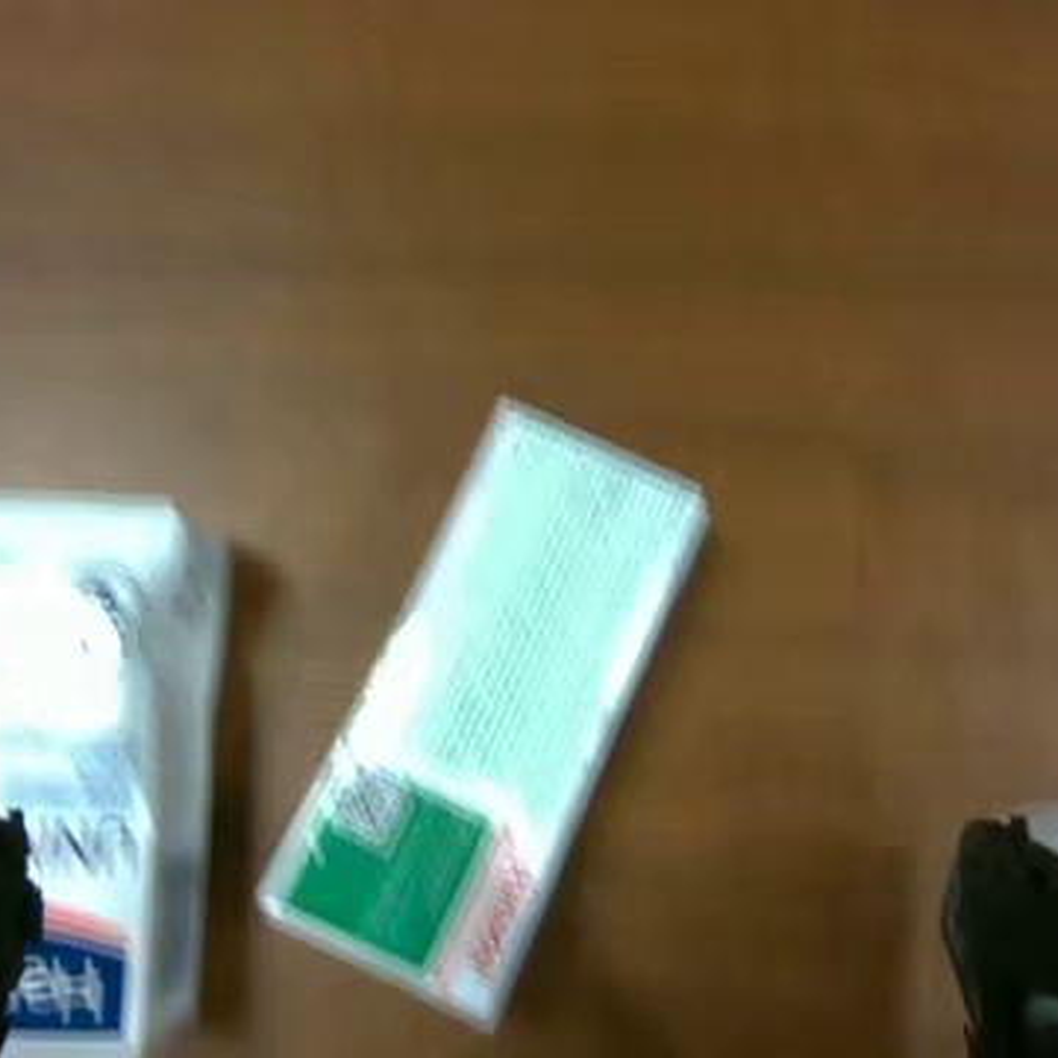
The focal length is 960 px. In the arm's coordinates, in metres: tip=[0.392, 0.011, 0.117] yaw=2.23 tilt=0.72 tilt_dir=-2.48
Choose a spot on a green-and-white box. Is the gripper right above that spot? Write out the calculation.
Green-and-white box: pixel (480, 700)
Going straight down, the gripper lands at: (491, 829)
Error right in the picture: about -0.003 m
Error up in the picture: about 0.026 m
Picture right, in the arm's axes = (cos(yaw), sin(yaw)) = (cos(2.23), sin(2.23)) = (-0.612, 0.790)
Picture up, in the arm's axes = (-sin(yaw), cos(yaw)) = (-0.790, -0.612)
Move = error right * picture right + error up * picture up = -0.003 * (-0.612, 0.790) + 0.026 * (-0.790, -0.612) = (-0.019, -0.018) m
New position = tip + move = (0.392, 0.011) + (-0.019, -0.018) = (0.373, -0.007) m
Length of the move = sqrt((-0.019)^2 + (-0.018)^2) = 0.026 m
Lined up (within 0.02 m)? 0.026 >= 0.02, so no
